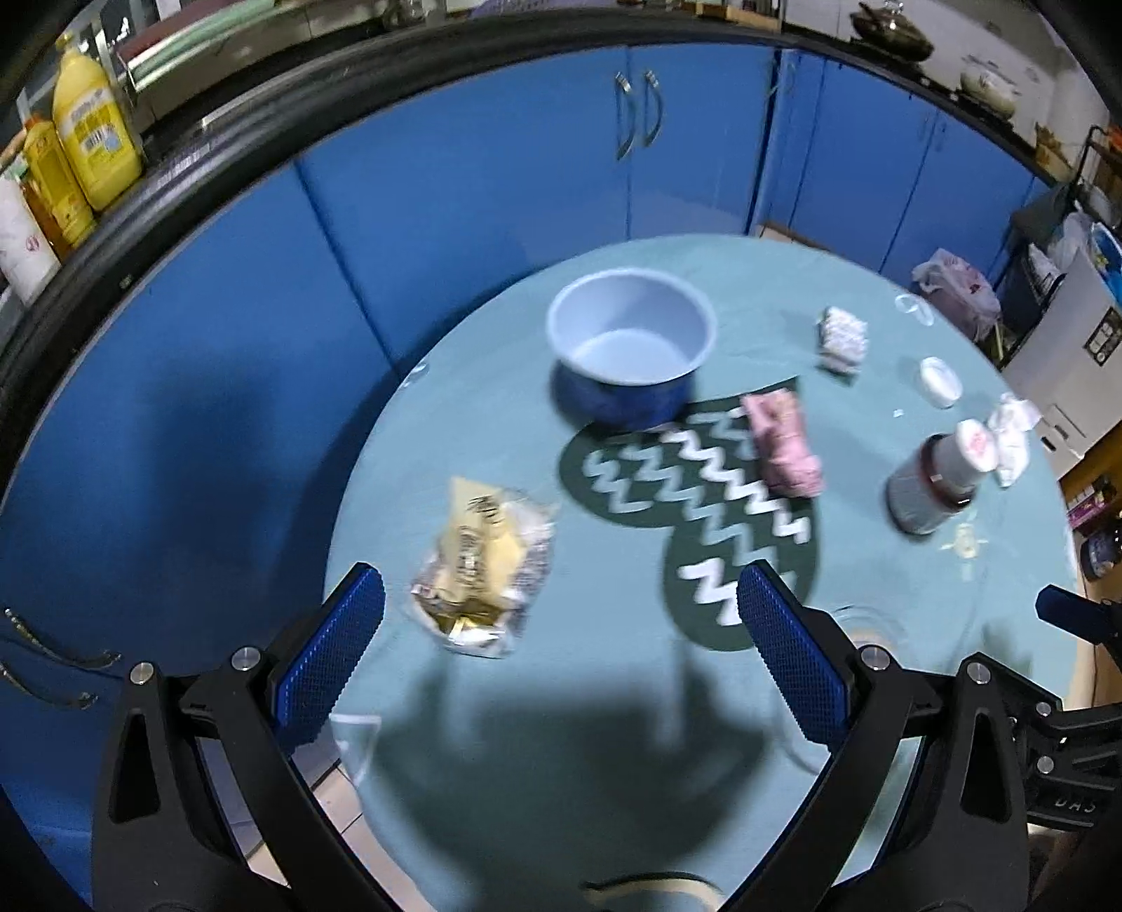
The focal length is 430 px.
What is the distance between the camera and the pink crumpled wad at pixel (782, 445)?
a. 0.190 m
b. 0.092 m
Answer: a
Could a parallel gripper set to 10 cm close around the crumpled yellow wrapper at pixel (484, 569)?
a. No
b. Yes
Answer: b
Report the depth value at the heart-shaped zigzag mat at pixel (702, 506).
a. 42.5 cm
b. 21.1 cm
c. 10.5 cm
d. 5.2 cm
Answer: b
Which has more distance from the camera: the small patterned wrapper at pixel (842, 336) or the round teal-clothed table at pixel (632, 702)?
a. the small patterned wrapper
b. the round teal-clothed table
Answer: a
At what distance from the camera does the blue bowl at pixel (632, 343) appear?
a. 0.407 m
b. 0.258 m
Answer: b
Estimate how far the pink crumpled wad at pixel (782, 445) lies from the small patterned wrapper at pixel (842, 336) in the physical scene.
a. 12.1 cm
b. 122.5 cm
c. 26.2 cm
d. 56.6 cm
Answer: a
